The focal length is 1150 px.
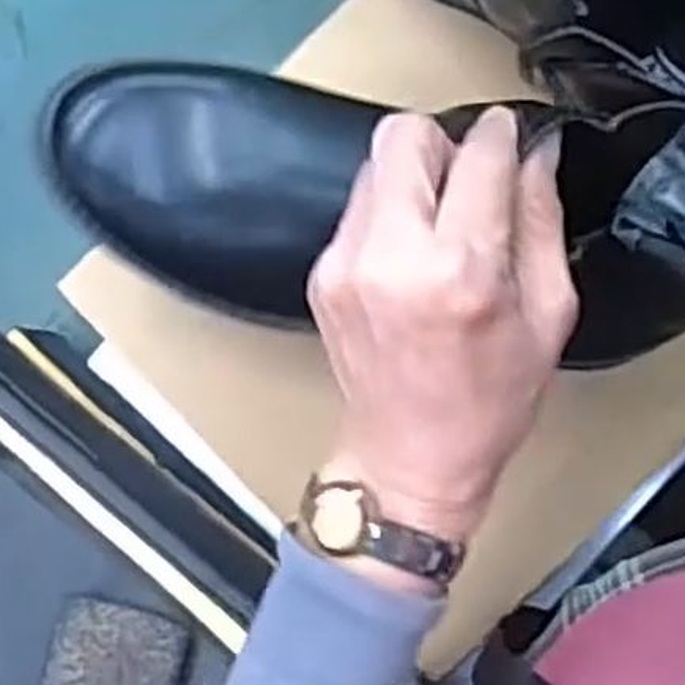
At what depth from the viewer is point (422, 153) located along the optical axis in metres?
0.317

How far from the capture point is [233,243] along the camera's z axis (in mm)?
410

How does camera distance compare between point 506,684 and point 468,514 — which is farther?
point 506,684

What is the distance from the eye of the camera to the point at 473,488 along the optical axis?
0.333m

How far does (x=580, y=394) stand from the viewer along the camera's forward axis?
0.517m

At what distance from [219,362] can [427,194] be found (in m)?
0.233

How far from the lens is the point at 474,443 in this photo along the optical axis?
12.80 inches

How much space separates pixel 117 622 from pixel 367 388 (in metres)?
0.167

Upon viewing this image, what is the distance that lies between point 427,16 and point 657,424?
0.680 feet

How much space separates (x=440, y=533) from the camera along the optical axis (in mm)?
333

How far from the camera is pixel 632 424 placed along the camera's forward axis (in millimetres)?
505

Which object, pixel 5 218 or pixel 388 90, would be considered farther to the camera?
pixel 5 218

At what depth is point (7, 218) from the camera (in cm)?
58.0

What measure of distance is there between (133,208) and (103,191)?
0.017 m

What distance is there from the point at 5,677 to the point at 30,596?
33 mm

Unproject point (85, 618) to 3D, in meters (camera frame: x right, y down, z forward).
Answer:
(-0.096, 0.103, 0.432)

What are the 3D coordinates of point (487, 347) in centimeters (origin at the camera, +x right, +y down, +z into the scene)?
(3.9, 0.1, 30.8)

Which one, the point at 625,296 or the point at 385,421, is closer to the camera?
the point at 385,421

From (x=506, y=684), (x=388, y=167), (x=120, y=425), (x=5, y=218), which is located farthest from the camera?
(x=5, y=218)

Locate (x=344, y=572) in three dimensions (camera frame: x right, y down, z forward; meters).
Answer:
(0.001, 0.067, 0.336)

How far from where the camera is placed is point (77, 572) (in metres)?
0.443

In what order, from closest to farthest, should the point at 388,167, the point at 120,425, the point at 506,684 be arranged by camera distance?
the point at 388,167, the point at 506,684, the point at 120,425

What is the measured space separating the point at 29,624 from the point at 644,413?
271 millimetres
